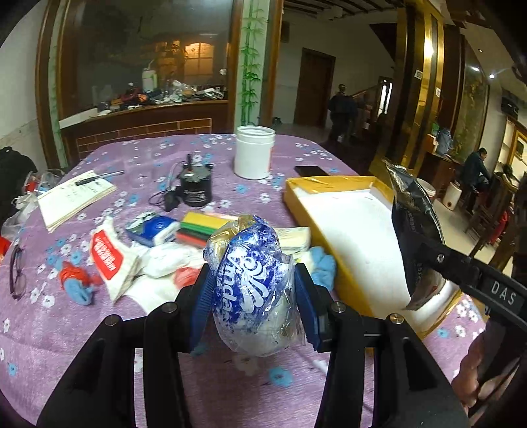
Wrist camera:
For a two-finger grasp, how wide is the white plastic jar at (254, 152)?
Just about 7.8 centimetres.
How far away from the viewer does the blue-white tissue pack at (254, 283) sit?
The blue-white tissue pack at (254, 283) sits about 9.5 centimetres away.
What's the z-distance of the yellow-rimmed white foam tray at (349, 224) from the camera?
32.5 centimetres.
